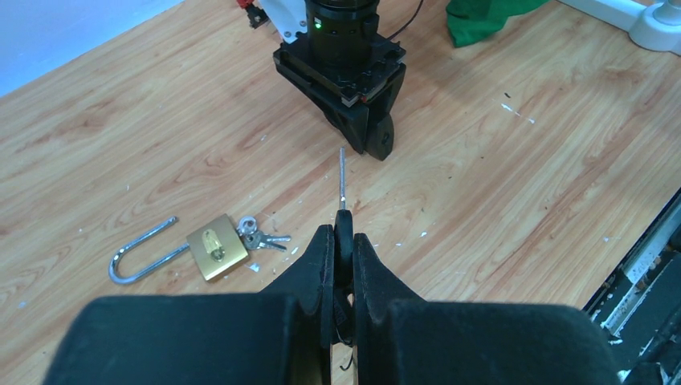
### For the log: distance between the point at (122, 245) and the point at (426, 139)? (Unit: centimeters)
34.6 centimeters.

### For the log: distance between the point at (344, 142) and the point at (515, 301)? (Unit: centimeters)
23.5 centimeters.

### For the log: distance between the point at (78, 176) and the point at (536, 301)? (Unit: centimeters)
51.4 centimeters.

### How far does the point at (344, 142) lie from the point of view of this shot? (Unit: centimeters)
39.9 centimeters.

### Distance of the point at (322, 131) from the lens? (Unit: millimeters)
410 millimeters.

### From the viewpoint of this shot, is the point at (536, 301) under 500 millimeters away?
Yes.

